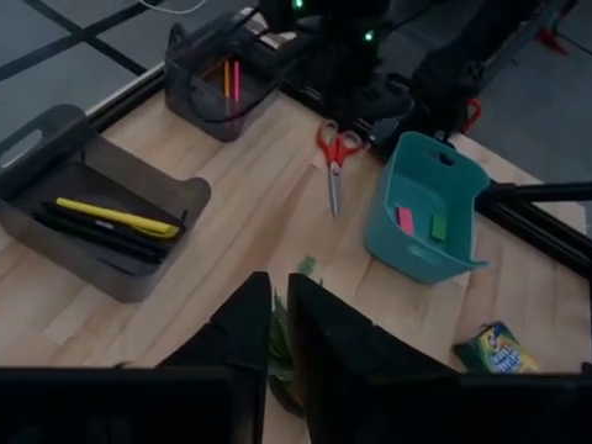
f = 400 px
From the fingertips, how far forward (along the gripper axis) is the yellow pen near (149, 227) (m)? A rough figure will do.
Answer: About 0.32 m, forward only.
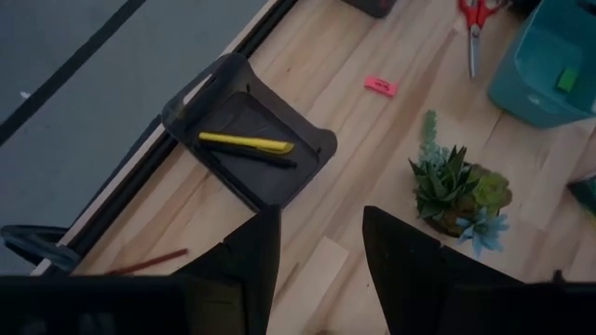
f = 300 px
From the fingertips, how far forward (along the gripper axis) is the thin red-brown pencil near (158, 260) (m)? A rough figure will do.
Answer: About 0.24 m, forward only.
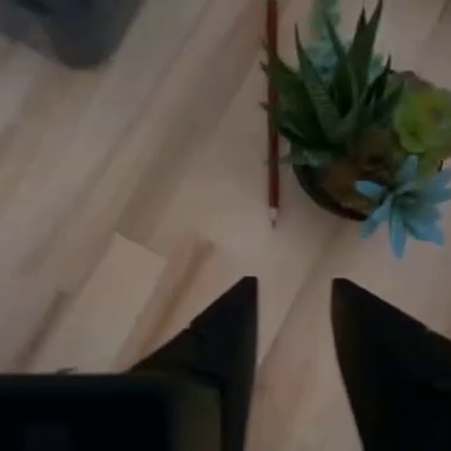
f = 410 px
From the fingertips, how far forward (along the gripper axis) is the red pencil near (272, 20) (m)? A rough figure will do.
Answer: About 0.25 m, forward only.
